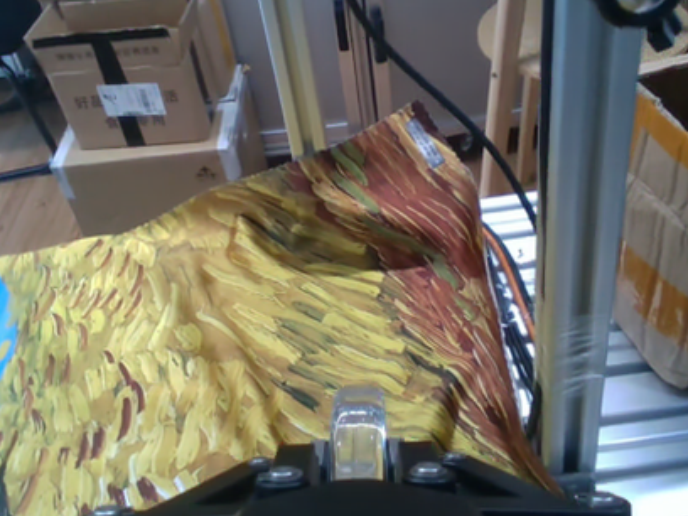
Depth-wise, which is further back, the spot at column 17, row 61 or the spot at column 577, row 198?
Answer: Looks like the spot at column 17, row 61.
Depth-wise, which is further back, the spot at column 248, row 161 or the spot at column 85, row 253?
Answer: Looks like the spot at column 248, row 161.
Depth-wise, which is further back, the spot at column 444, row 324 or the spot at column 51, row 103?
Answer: Looks like the spot at column 51, row 103.
